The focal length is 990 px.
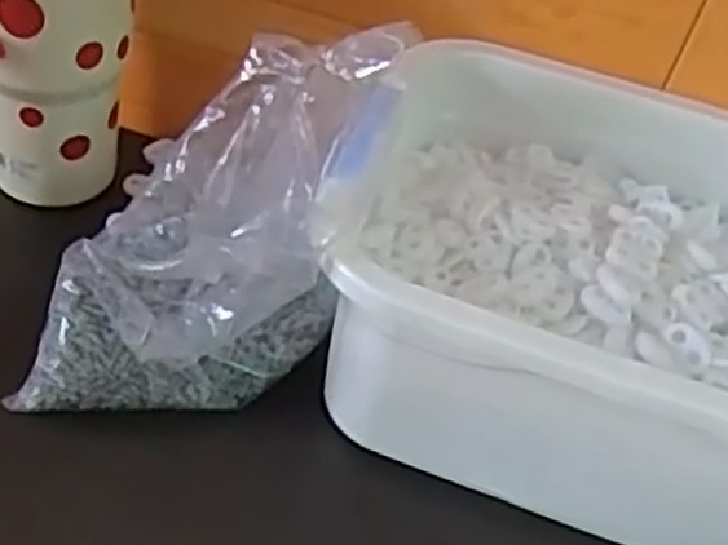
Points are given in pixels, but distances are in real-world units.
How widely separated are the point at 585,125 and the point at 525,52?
46mm

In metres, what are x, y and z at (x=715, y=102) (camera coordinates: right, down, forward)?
(0.162, -0.079, 0.494)

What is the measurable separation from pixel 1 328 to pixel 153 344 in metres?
0.18

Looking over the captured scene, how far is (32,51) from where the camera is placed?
1.502ft

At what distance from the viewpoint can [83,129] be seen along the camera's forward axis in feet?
1.67

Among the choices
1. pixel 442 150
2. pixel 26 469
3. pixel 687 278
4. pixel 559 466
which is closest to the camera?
pixel 559 466

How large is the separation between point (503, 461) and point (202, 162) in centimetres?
18.2

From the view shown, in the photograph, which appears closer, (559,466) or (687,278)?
(559,466)

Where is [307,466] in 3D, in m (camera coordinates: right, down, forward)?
(-0.028, 0.096, 0.483)

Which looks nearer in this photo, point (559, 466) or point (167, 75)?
point (559, 466)

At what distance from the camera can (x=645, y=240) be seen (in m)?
0.45

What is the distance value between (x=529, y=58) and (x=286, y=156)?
0.14 metres

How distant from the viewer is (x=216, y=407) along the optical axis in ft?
1.49

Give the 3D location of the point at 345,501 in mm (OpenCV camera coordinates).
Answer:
(-9, 112, 482)

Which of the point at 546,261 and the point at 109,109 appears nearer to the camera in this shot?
the point at 546,261

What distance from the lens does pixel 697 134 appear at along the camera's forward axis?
0.50m

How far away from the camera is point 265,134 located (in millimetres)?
427

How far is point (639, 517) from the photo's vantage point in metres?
0.41

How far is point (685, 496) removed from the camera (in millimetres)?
403

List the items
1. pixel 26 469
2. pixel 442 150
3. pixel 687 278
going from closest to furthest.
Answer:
pixel 687 278 → pixel 442 150 → pixel 26 469

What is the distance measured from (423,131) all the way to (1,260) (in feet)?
0.82

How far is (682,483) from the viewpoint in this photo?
15.72 inches

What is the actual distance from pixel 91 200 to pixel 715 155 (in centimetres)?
32.7
